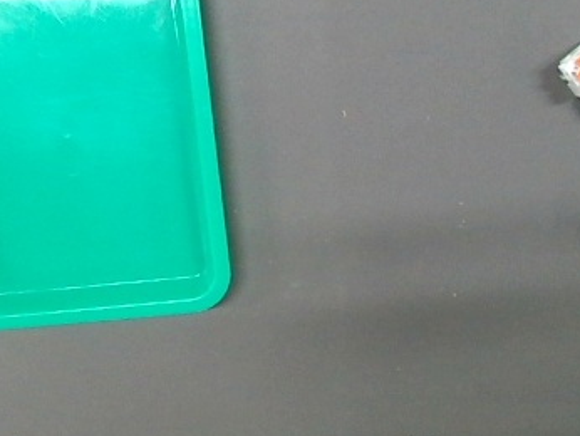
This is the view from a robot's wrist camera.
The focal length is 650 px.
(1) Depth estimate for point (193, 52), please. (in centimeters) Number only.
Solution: 52.0
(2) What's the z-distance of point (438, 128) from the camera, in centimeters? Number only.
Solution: 57.3
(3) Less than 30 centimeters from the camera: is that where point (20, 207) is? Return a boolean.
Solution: False
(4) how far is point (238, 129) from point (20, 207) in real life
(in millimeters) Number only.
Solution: 209
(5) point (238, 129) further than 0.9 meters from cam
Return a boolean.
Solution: False
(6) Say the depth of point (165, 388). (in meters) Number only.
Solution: 0.622
